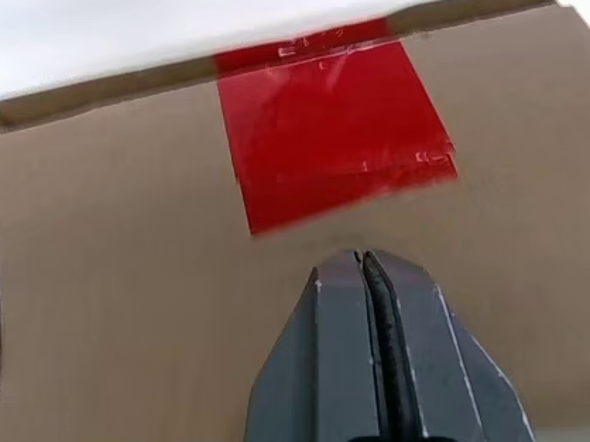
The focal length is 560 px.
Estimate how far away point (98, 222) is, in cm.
11.2
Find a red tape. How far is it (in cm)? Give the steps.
Pixel: (330, 120)
Edge pixels: (228, 147), (426, 94)
Size in pixels = √((426 - 228)² + (147 - 94)²) = 205 px
Real size ≈ 4.6 cm
Distance = focal length · real size / size in pixels = 560 · 4.6 / 205 = 12.6 cm
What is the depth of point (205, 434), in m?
0.09
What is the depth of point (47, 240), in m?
0.11
